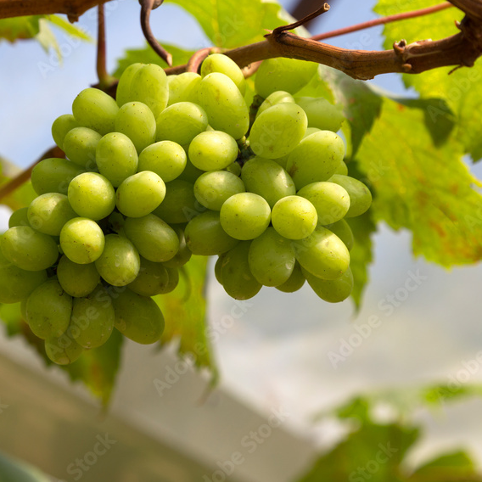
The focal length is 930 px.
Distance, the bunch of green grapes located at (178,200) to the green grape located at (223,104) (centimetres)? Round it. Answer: approximately 4 centimetres
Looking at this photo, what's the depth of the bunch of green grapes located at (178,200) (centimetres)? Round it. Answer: approximately 35 centimetres
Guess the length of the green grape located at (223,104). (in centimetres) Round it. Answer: approximately 3 centimetres
